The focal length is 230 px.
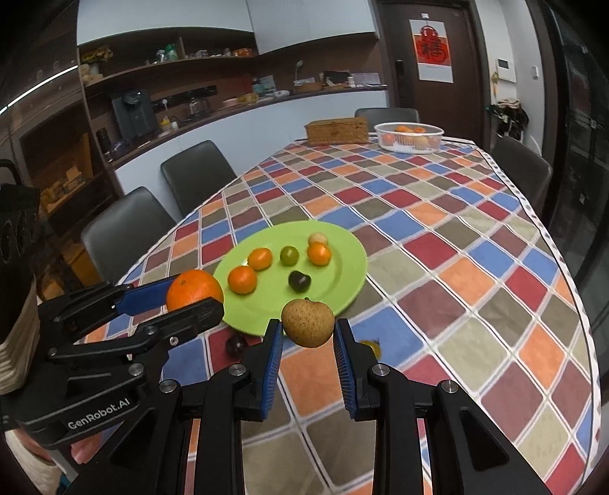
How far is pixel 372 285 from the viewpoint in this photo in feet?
0.953

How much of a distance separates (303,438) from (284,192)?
0.523 metres

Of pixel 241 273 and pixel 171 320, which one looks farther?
pixel 241 273

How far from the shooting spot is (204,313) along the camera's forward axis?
0.124 meters

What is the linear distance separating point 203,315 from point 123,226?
88.4 cm

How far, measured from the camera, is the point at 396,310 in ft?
0.837

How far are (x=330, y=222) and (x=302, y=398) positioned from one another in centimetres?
30.3

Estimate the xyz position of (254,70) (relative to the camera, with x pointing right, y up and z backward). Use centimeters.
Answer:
(-54.5, 196.1, -175.4)

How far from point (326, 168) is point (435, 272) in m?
0.485

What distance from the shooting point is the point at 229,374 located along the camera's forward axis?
0.075 metres

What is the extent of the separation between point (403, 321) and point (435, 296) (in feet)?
0.187

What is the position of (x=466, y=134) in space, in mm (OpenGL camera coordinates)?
(1537, 1245, -1649)

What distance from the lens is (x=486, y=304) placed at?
226mm

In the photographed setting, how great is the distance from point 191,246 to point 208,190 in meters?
0.742

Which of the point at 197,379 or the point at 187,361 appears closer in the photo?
the point at 197,379

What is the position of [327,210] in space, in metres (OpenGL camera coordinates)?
(0.038, 0.101, -0.451)

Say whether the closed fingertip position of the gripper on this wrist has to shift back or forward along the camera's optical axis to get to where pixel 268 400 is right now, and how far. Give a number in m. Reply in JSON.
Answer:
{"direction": "back", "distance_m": 0.056}

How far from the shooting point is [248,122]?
4.572 feet

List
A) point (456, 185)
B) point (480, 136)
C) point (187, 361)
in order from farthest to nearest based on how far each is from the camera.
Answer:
point (480, 136) > point (456, 185) > point (187, 361)

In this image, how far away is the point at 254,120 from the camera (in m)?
1.450

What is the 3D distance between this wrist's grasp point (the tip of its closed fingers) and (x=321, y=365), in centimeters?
11.6

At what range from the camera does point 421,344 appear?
0.705 feet

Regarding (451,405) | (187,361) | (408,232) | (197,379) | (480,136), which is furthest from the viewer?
(480,136)

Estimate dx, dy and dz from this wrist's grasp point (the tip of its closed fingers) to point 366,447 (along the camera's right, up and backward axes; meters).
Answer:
(0.048, -0.121, -0.021)

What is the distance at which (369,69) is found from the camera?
1.482 meters

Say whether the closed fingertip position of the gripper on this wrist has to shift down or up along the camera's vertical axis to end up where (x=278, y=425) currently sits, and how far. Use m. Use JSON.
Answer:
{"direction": "down", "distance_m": 0.115}

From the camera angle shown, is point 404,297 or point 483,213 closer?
point 404,297
